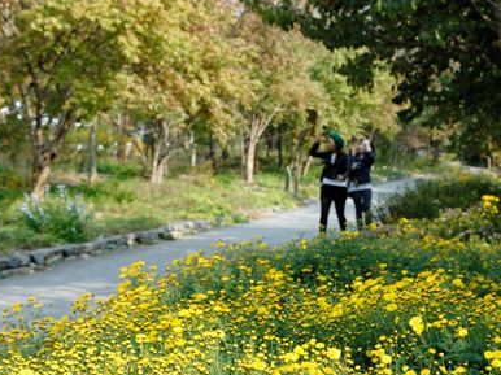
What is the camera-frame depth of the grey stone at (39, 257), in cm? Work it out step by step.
Edges: (29, 254), (49, 254)
Physical size across the view ≈ 29.8 cm
Size in pixels = 49 - 29 = 20 px
Focal length ≈ 620 px
Depth = focal length * physical size / size in pixels = 620 * 29.8 / 20 = 923.8 cm
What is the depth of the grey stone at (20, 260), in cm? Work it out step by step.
Edges: (7, 260), (30, 260)
Physical size across the view ≈ 31.9 cm
Size in pixels = 30 - 7 = 23 px
Depth = focal length * physical size / size in pixels = 620 * 31.9 / 23 = 859.9 cm
